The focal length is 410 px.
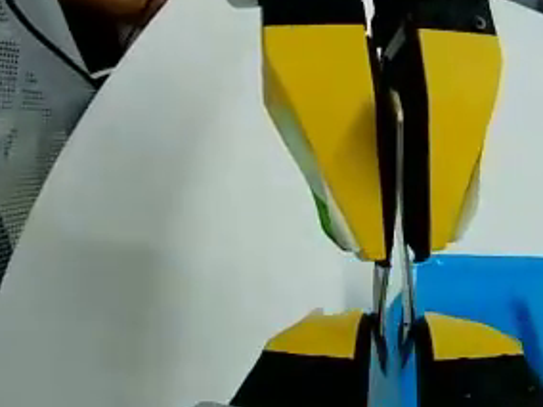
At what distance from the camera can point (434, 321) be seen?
3.82 inches

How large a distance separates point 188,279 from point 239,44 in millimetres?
256

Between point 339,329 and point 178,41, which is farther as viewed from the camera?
point 178,41

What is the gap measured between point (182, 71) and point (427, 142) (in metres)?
0.321

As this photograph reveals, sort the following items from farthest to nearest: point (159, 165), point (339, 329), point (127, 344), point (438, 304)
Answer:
point (159, 165), point (438, 304), point (127, 344), point (339, 329)

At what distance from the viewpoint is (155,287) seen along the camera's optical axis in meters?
0.233

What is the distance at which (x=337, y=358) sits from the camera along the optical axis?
0.087 m

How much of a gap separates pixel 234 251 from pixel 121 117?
146 millimetres

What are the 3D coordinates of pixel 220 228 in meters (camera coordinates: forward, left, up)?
(0.264, 0.034, -0.017)

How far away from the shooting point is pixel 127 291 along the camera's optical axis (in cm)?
22.8

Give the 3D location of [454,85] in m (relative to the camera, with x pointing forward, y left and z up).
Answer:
(0.072, -0.036, 0.024)

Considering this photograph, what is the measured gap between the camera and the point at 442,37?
0.073 m

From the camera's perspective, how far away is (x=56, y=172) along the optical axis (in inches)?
10.52

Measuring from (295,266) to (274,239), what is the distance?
0.074ft

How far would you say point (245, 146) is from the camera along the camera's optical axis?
0.310 meters

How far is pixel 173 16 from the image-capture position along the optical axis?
40.9 cm

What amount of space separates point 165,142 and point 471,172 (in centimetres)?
26.0

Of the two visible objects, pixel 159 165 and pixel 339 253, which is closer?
pixel 339 253

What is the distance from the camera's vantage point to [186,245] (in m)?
0.253

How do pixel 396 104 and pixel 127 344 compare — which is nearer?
pixel 396 104

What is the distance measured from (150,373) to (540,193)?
1.156 ft

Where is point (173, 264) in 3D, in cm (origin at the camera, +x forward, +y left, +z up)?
(24.4, 6.2, -3.8)

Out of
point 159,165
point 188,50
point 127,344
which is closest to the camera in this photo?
point 127,344
